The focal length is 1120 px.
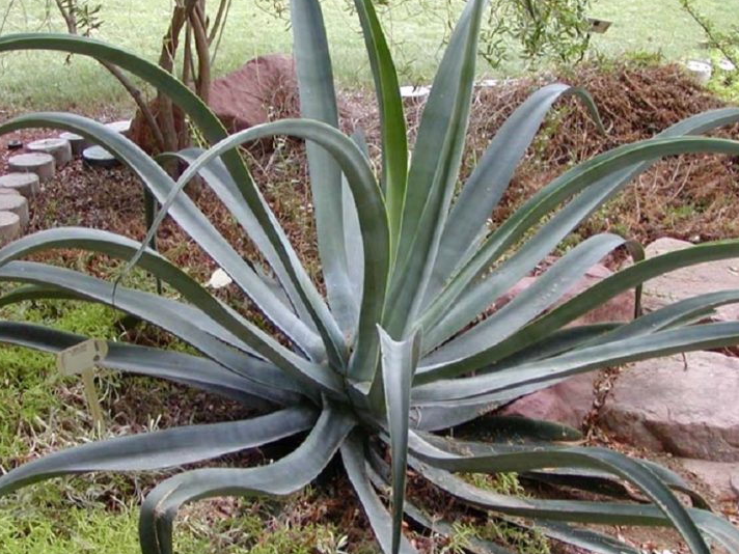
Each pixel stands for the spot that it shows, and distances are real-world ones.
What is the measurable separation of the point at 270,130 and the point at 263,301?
88cm

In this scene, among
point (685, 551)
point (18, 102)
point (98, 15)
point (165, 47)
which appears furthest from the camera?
point (98, 15)

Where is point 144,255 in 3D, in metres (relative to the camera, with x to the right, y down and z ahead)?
(-0.44, -0.04, 2.18)

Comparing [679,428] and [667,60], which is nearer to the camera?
[679,428]

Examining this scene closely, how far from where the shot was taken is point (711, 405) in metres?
2.94

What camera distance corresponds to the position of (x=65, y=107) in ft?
16.8

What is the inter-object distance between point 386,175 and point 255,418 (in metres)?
0.60

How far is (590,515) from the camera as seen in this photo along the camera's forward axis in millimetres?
2163

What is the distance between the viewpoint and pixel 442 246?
258cm

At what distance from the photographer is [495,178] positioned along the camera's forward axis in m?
2.67

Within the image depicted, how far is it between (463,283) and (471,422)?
39 centimetres

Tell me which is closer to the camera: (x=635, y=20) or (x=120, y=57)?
(x=120, y=57)

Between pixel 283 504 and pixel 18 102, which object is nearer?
pixel 283 504

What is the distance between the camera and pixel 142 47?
21.2 ft

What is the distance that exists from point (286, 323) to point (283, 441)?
27cm

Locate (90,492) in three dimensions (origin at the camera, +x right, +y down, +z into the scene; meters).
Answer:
(-0.58, 0.45, 2.29)

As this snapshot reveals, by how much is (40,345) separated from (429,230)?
2.95 ft

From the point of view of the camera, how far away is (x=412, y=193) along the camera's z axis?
243 centimetres

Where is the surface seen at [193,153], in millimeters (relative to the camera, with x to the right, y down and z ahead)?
(-419, -295, 2662)

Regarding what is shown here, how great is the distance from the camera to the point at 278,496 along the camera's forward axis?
2.09 metres

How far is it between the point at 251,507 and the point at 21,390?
26.0 inches

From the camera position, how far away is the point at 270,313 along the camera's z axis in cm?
256

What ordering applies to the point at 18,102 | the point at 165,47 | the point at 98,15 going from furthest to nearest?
the point at 98,15 → the point at 18,102 → the point at 165,47
